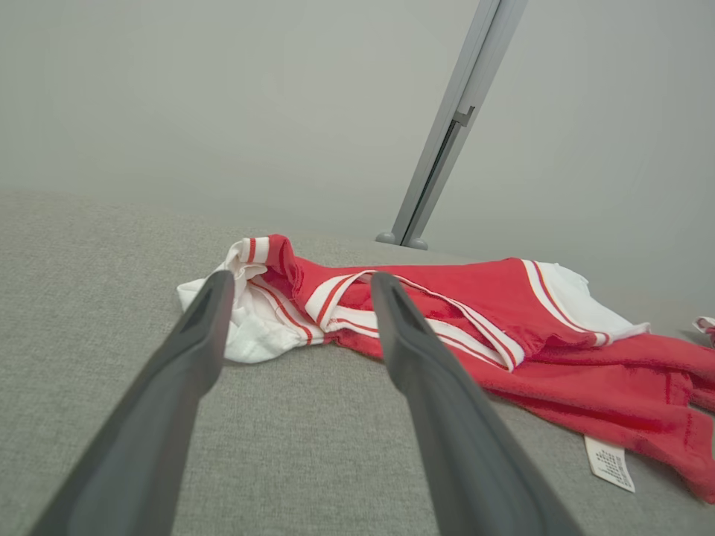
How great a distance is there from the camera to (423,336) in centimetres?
8.3

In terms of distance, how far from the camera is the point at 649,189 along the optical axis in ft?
2.488

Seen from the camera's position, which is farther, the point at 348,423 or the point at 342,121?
the point at 342,121

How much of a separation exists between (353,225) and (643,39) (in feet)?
1.829

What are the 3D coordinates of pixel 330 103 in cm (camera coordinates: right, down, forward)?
(-4.6, -27.7, 60.3)

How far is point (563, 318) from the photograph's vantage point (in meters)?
0.322

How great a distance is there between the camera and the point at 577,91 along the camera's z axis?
63.9 centimetres

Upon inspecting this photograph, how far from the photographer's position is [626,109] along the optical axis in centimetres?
66.4

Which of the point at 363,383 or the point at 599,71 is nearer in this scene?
the point at 363,383

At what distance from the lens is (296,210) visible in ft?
2.309

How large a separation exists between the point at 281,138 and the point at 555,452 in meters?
0.573

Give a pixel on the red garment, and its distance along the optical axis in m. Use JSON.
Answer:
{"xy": [494, 334], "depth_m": 0.290}

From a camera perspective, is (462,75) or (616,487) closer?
(616,487)

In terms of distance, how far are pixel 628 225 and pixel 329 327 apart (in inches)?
31.77

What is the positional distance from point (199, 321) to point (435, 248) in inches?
28.95

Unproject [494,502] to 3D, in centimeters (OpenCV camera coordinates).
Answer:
(2.0, 3.4, 5.6)

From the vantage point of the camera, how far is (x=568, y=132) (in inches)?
26.68

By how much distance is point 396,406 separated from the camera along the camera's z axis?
0.232m
